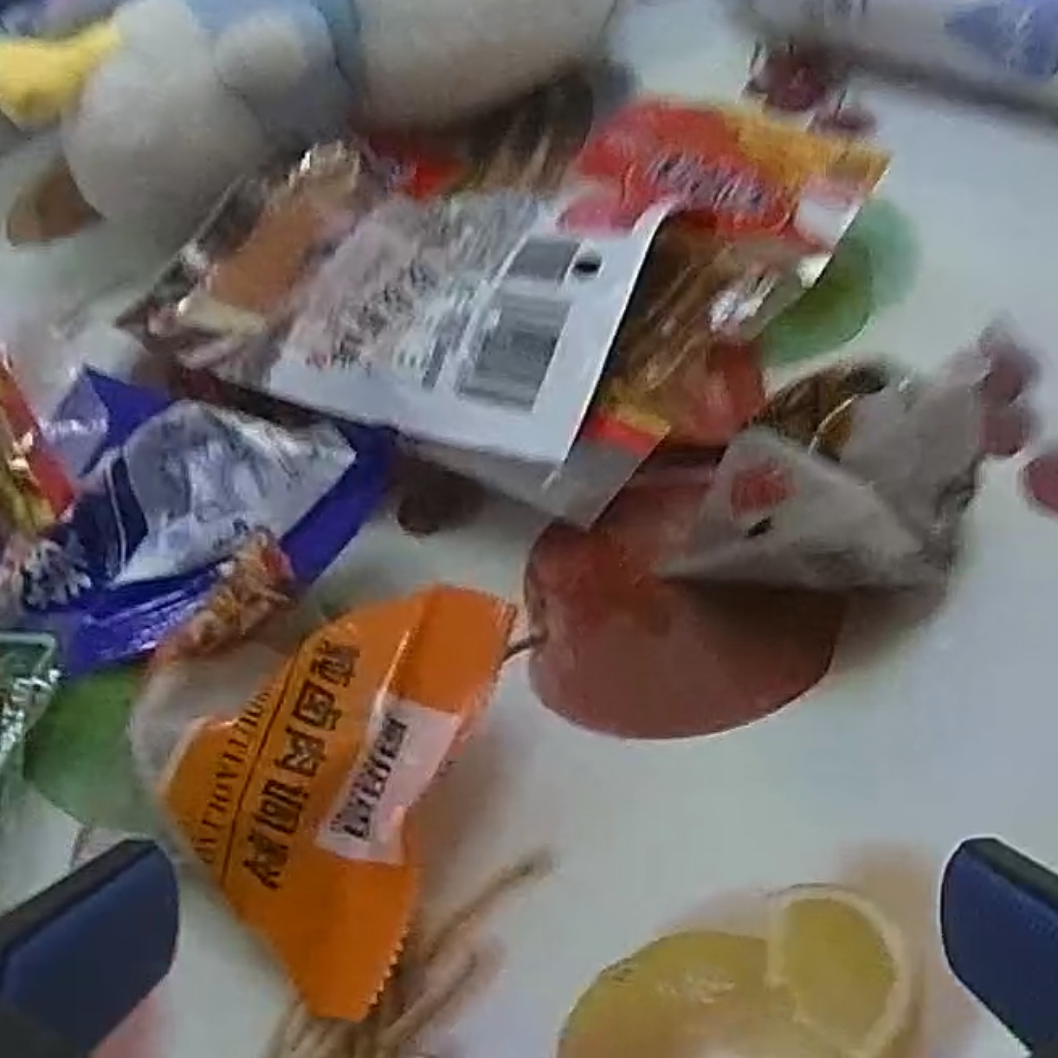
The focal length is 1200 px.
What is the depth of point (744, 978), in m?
0.235
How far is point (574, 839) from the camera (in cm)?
26.3
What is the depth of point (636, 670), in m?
0.290
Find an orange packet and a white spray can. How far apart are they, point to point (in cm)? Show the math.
Orange packet: pixel (295, 794), depth ≈ 23.3 cm
White spray can: pixel (976, 8), depth ≈ 37.2 cm
Gap in the image plane ≈ 31.4 cm
Depth gap = 37.2 − 23.3 = 13.9 cm
Distance = √(gap in the image plane² + depth gap²) = √(31.4² + 13.9²) = 34.3 cm
